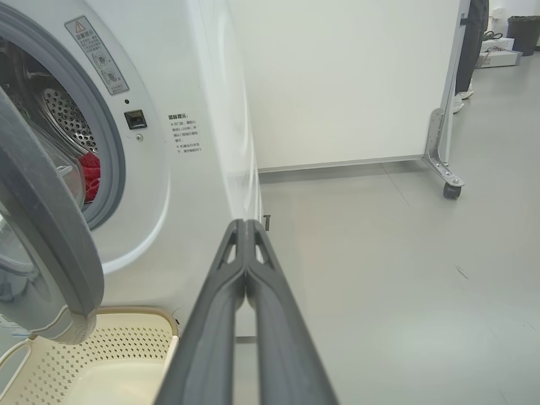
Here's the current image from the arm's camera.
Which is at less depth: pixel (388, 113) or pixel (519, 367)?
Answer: pixel (519, 367)
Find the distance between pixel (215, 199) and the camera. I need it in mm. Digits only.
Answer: 328
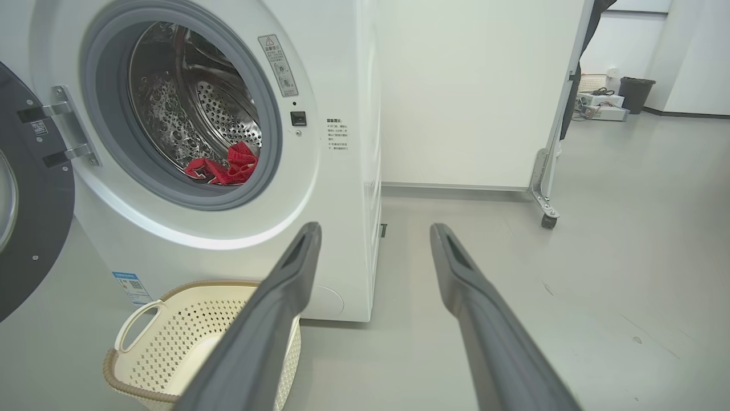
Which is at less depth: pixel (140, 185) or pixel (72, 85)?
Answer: pixel (72, 85)
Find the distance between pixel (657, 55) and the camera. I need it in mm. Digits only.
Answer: 2268
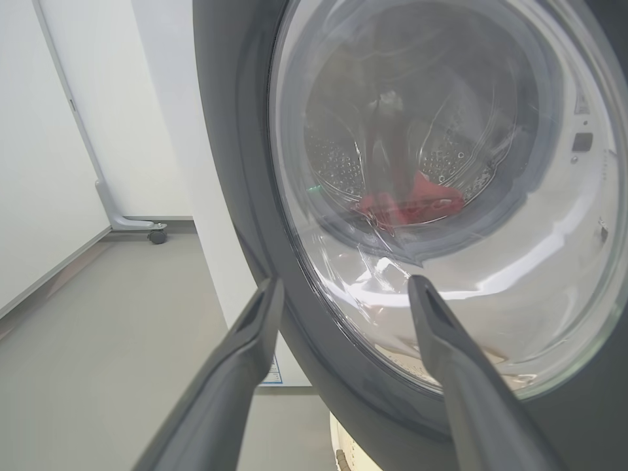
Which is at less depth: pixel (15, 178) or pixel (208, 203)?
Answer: pixel (208, 203)
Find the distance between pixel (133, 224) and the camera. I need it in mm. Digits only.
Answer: 1061
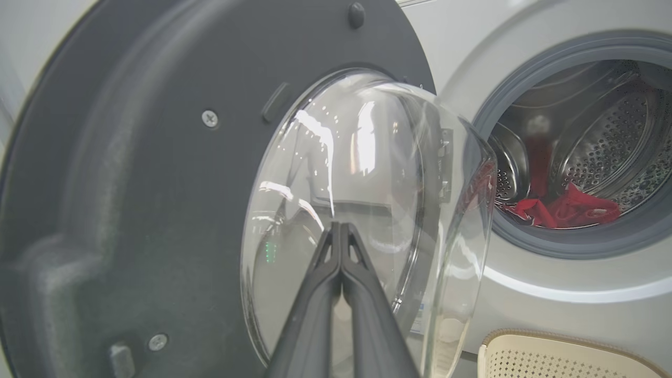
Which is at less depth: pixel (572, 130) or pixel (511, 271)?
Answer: pixel (511, 271)
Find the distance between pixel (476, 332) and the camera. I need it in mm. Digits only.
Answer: 494
